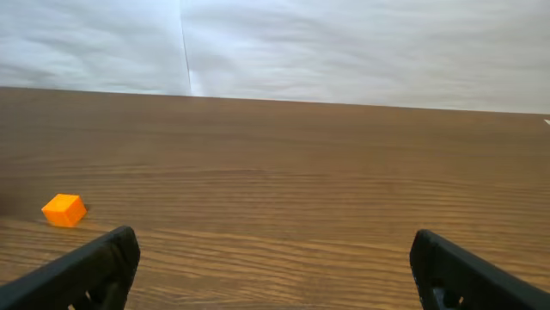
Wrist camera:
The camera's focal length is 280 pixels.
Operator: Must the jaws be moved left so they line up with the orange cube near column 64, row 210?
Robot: yes
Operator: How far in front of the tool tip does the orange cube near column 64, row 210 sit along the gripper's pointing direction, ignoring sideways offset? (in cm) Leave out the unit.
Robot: 16.8
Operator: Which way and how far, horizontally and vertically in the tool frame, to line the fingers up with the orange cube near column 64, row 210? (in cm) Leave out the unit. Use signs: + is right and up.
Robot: (-23.7, -12.5)
